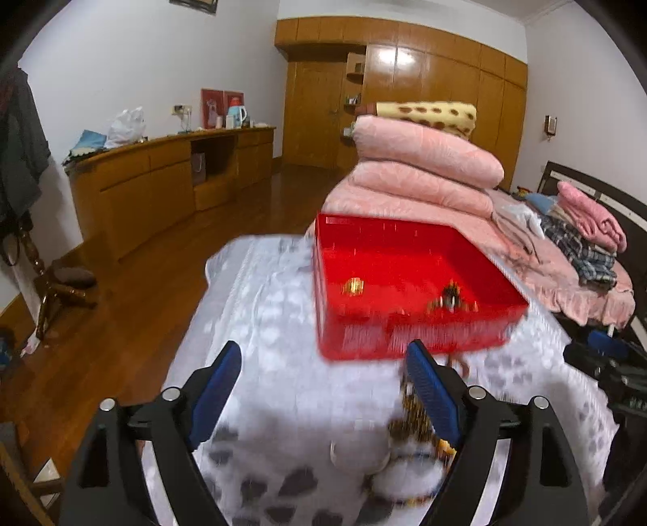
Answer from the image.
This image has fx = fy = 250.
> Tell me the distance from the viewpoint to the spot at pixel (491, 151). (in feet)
about 8.1 ft
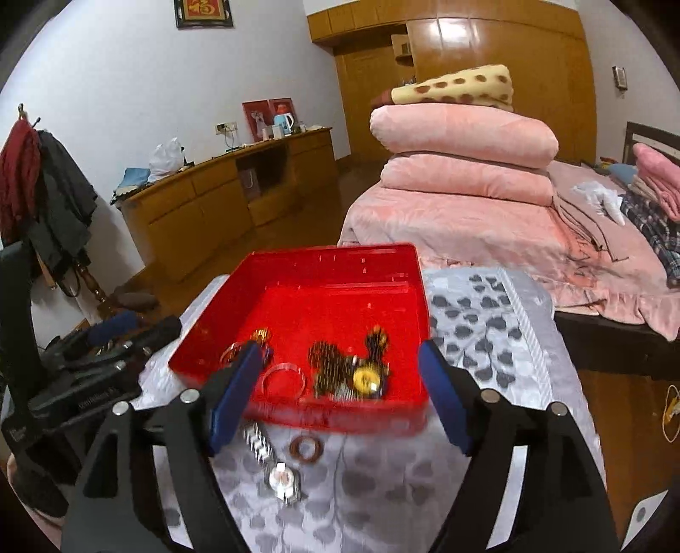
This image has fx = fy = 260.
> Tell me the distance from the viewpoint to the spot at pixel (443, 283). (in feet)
about 1.2 ft
